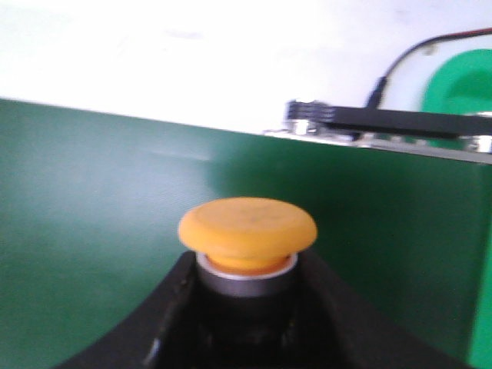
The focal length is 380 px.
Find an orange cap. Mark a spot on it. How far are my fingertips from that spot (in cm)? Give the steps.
Where the fingertips would meet: at (253, 279), depth: about 11.7 cm
Orange cap: at (247, 234), depth: about 9.2 cm
Ahead = object depth - fingertip depth = 9.2 - 11.7 = -2.5 cm
Right of the fingertips: about -0.2 cm
Down from the fingertips: about -1.8 cm
Total distance = sqrt(ahead^2 + right^2 + down^2) = sqrt((-2.5)^2 + (-0.2)^2 + (-1.8)^2) = 3.1 cm
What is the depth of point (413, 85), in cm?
26.3
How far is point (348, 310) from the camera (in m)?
0.080
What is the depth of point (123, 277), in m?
0.198
